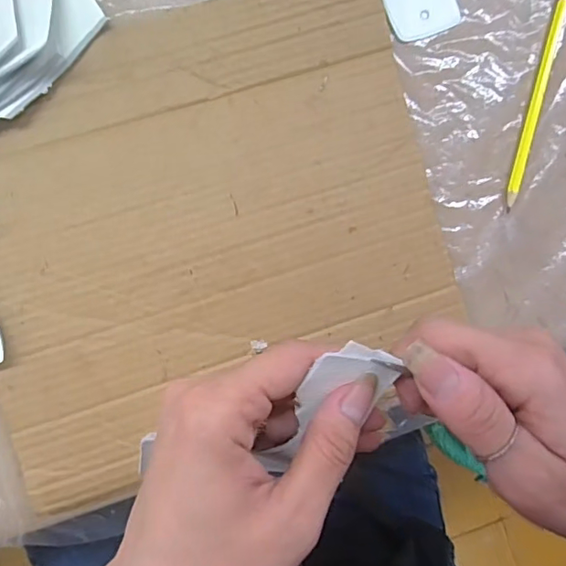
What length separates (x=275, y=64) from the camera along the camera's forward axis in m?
0.339

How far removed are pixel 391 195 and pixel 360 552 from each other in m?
0.258

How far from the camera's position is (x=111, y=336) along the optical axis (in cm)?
32.9

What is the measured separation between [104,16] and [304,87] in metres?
0.139

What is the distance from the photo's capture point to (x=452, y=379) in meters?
0.192

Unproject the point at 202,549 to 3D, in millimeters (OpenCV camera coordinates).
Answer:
(-26, 86, 173)

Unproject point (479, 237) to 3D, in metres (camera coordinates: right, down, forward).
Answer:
(0.137, -0.033, 0.369)

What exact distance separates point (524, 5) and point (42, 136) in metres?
0.350

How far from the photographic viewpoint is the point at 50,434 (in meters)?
0.321

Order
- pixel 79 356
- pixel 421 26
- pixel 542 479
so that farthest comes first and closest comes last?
1. pixel 421 26
2. pixel 79 356
3. pixel 542 479

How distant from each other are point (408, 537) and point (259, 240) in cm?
24.5

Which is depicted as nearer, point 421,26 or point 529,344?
point 529,344

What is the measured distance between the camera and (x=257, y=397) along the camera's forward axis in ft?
0.603

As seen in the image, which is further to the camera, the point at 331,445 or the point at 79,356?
the point at 79,356

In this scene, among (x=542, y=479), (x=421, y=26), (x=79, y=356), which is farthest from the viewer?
(x=421, y=26)

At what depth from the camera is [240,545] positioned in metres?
0.176

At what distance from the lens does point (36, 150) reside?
317mm

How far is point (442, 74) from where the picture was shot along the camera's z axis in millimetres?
364

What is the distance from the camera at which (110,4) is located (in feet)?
1.074

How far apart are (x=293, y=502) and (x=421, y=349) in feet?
0.227

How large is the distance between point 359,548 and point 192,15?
39.2cm

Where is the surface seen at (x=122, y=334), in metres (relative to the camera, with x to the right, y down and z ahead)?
(-0.103, 0.033, 0.330)

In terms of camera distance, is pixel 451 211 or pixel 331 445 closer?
pixel 331 445
